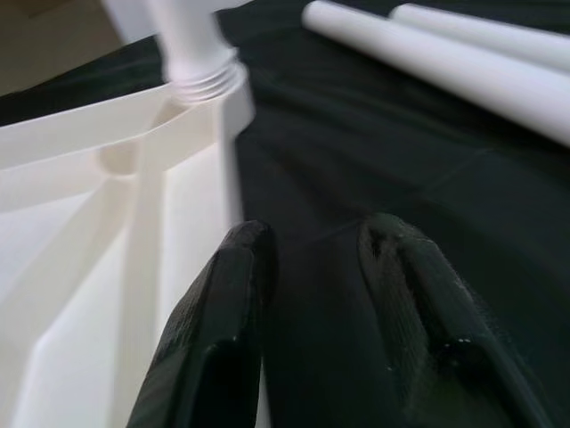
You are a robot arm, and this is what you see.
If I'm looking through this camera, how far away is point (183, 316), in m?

It's 0.065 m away.

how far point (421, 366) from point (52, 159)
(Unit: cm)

That's roughly 21.1 cm.

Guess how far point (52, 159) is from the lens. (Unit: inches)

7.8 in, roughly.

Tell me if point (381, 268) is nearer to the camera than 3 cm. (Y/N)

N

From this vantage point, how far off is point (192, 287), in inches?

I'd say 2.8 in.

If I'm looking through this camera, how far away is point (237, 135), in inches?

Estimated at 9.4 in.

